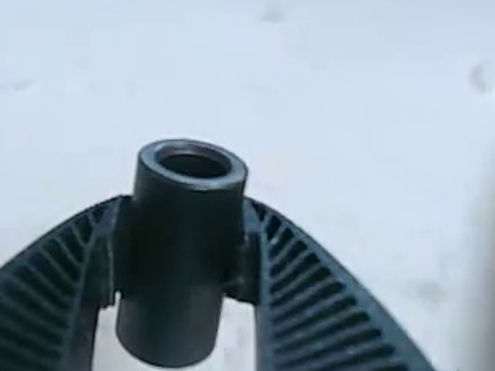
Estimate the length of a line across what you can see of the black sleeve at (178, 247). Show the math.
True size: about 4.4 cm
Endpoints: (169, 366), (188, 140)
Size in pixels = sqrt((188 - 169)^2 + (366 - 140)^2) = 227 px
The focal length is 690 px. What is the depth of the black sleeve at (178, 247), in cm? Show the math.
Depth = focal length * true size / size in pixels = 690 * 4.4 / 227 = 13.4 cm
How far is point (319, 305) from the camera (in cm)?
10.1
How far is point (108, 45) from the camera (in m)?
0.39
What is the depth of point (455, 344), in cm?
23.5
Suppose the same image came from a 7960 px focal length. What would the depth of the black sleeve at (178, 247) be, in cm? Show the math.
Depth = focal length * true size / size in pixels = 7960 * 4.4 / 227 = 154.3 cm
